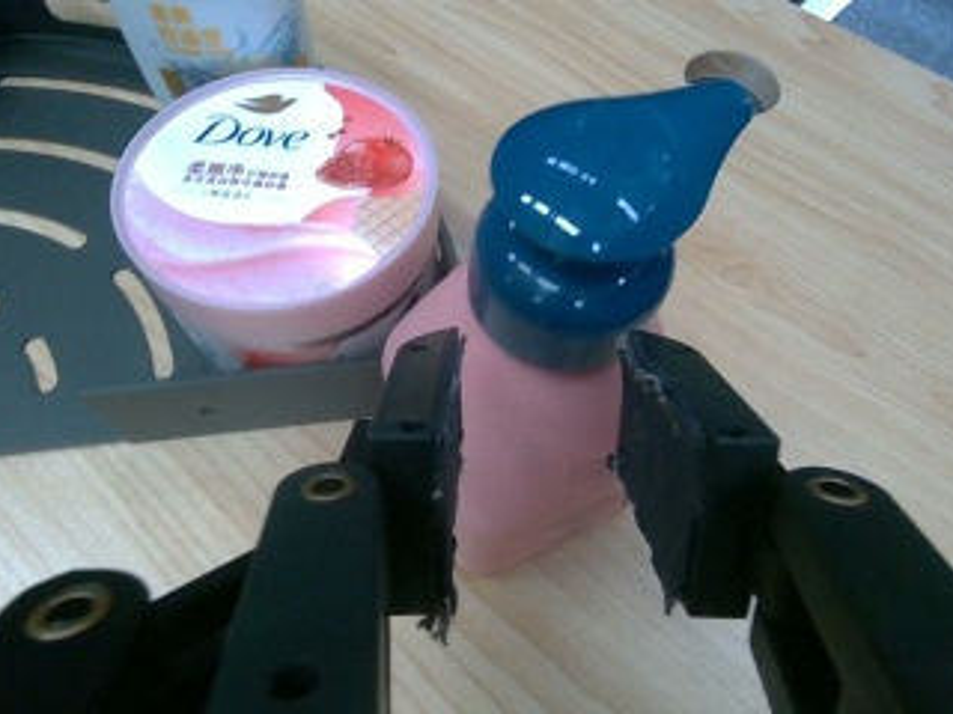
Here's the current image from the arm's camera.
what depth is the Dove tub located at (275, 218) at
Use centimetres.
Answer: 19 cm
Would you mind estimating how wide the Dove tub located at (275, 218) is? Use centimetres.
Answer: 9 cm
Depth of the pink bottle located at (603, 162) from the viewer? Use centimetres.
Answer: 10 cm
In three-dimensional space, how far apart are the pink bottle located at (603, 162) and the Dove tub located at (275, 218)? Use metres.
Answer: 0.11 m
